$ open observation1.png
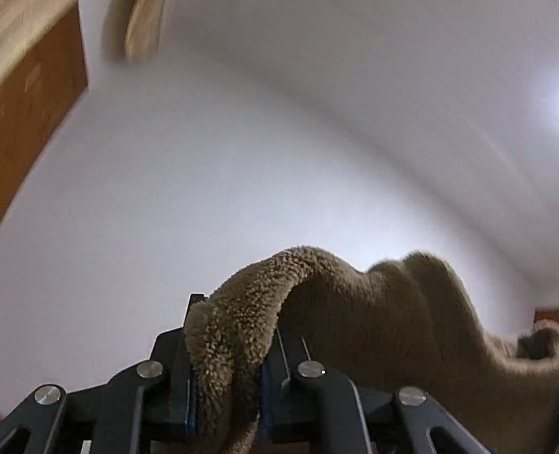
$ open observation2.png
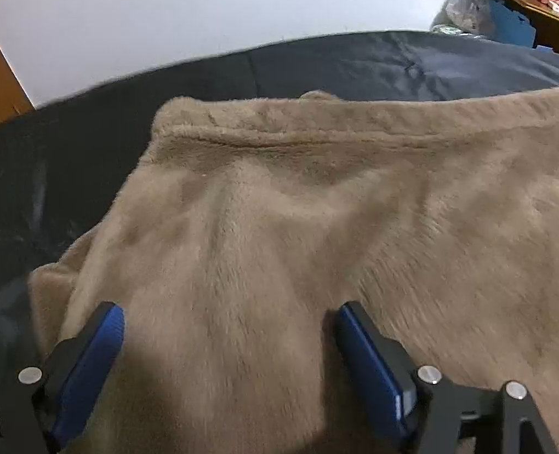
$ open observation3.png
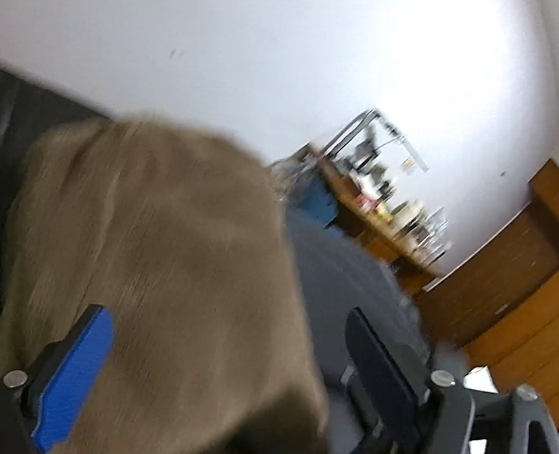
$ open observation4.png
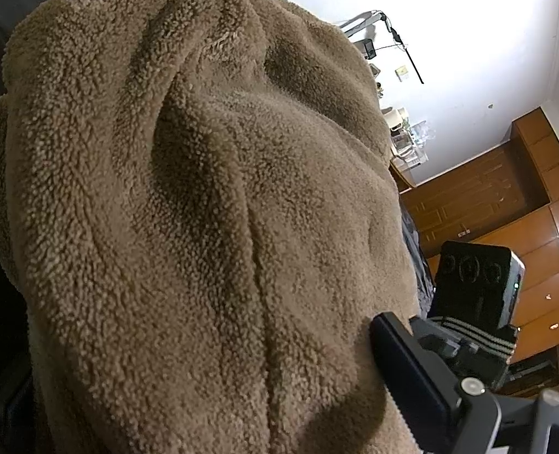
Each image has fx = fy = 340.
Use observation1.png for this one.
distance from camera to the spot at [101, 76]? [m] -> 1.71
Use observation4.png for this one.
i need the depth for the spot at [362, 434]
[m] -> 0.08
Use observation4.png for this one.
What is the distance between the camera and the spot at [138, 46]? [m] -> 0.07
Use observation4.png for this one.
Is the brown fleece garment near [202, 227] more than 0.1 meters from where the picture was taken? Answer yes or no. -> no
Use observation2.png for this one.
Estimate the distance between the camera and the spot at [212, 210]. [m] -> 0.15
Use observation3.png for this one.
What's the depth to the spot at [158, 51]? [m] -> 1.39
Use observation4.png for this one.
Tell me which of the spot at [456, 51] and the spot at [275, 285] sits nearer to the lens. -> spot at [275, 285]
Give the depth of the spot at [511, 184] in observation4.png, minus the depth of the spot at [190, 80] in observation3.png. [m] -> 2.03
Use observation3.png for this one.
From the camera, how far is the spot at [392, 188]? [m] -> 2.37
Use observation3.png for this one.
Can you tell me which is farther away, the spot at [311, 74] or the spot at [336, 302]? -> spot at [311, 74]
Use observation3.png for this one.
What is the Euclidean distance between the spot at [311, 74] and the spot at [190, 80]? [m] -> 0.66
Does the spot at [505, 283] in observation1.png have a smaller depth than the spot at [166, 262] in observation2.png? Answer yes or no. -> no
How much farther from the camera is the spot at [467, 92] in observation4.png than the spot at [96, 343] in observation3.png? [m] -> 2.52
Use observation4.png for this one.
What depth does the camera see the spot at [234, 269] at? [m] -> 0.08
